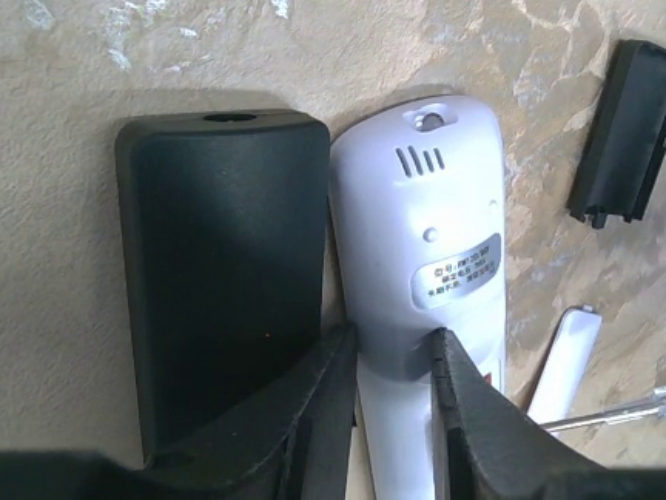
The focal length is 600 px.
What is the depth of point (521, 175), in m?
0.173
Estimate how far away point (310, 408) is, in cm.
9.4
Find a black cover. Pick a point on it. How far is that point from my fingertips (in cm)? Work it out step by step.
Where the fingertips would meet: pixel (391, 342), depth ≈ 14.8 cm
Black cover: pixel (646, 87), depth ≈ 18.8 cm
Ahead = object depth - fingertip depth = 18.8 - 14.8 = 4.0 cm
Right of the fingertips ≈ 7.8 cm
Down from the fingertips ≈ -7.3 cm
Distance = sqrt(ahead^2 + right^2 + down^2) = sqrt(4.0^2 + 7.8^2 + (-7.3)^2) = 11.4 cm
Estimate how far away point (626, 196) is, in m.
0.208
